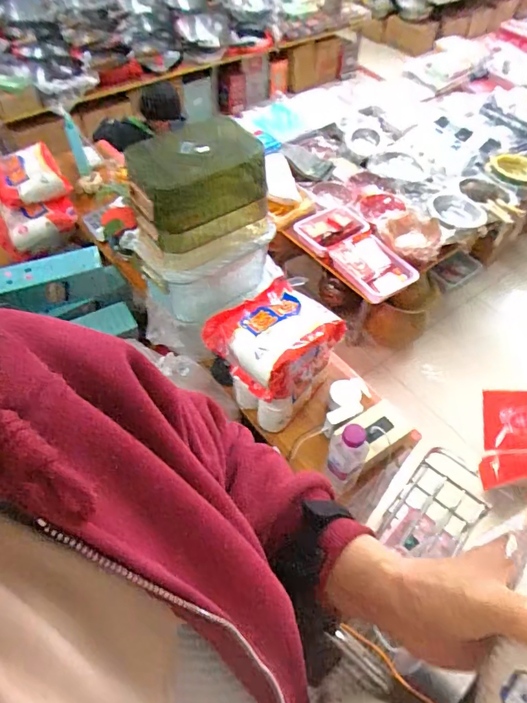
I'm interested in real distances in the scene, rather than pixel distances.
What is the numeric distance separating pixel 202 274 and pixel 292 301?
18.6 cm

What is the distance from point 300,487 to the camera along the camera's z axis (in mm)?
366

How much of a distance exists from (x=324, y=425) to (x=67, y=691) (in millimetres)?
865

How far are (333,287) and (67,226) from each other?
139.9 cm

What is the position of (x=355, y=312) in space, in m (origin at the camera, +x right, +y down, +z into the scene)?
(0.470, -0.198, 2.367)

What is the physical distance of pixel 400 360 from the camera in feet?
7.765

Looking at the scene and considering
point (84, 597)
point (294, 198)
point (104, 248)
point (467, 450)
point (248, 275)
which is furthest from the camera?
point (294, 198)

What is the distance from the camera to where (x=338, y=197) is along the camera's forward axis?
7.996 ft

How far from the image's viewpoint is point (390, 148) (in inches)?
100.95

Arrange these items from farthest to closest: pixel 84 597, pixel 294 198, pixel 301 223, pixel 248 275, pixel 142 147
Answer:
1. pixel 294 198
2. pixel 301 223
3. pixel 248 275
4. pixel 142 147
5. pixel 84 597

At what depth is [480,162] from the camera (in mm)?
2448

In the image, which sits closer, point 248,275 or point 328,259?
point 248,275

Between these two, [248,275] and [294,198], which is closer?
[248,275]

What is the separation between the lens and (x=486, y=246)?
239.6 cm

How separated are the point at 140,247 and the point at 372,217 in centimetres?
158.4

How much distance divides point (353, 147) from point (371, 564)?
8.569ft

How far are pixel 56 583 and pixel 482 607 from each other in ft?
0.640

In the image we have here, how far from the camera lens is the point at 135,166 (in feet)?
2.929

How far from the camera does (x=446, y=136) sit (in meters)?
2.516

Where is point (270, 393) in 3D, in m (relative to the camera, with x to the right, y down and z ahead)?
(0.013, 0.079, 0.883)

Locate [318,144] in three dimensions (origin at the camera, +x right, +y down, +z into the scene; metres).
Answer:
(0.318, -1.201, 2.681)

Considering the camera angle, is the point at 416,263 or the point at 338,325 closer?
the point at 338,325

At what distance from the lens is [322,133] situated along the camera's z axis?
8.829 ft
